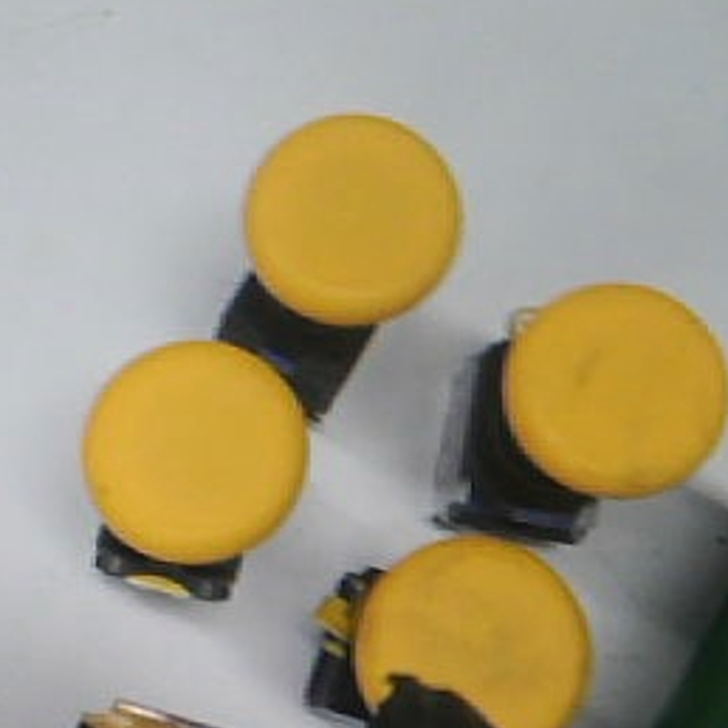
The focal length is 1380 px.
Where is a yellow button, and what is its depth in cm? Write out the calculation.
Pixel: (351, 201)
Opposite edges: (246, 220), (461, 220)
Size in the image = 461 - 246 = 215 px
Real size: about 3.7 cm
Depth = focal length * real size / size in the image = 1380 * 3.7 / 215 = 23.7 cm
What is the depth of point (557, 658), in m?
0.224
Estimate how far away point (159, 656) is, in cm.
29.8
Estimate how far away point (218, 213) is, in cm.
31.8
